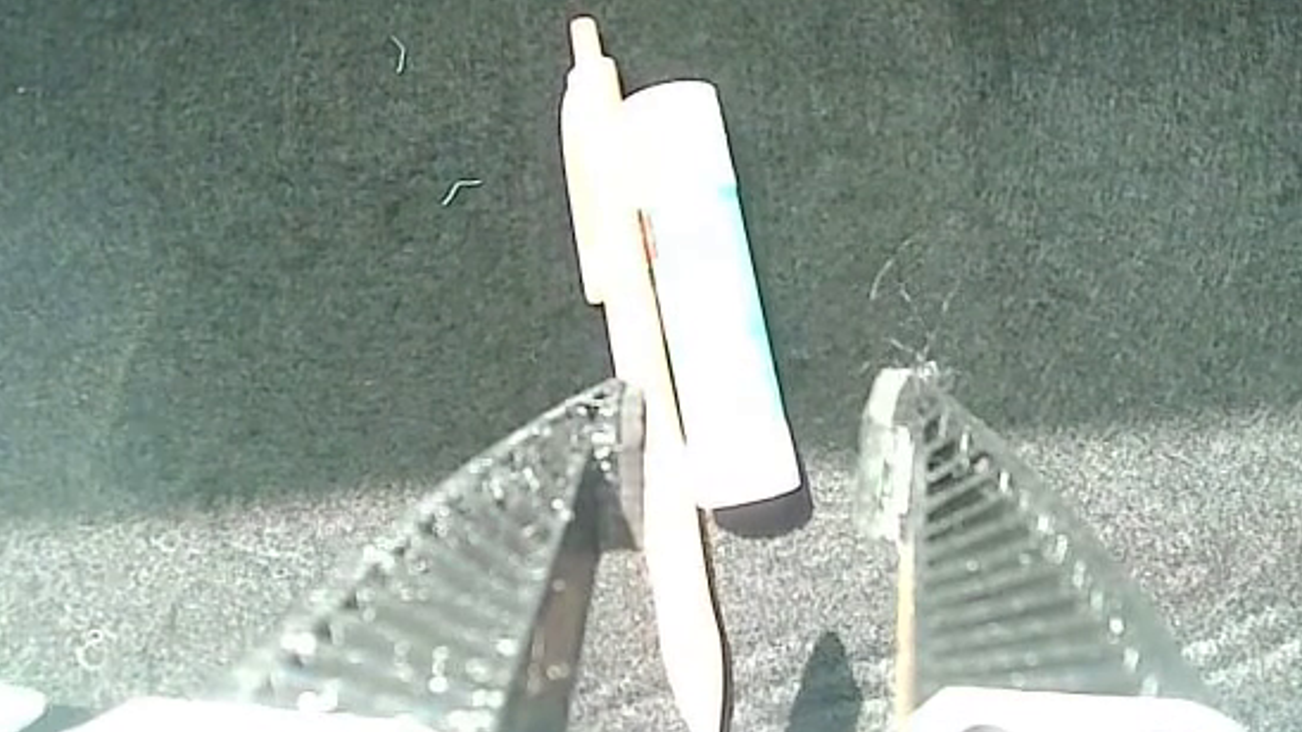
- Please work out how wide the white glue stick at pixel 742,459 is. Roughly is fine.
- It's about 2 centimetres across.
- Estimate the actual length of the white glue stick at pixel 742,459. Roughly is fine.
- close to 9 centimetres
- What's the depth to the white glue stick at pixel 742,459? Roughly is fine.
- It's roughly 22 centimetres from the lens.
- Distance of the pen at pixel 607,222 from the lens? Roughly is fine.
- 23 centimetres from the camera.
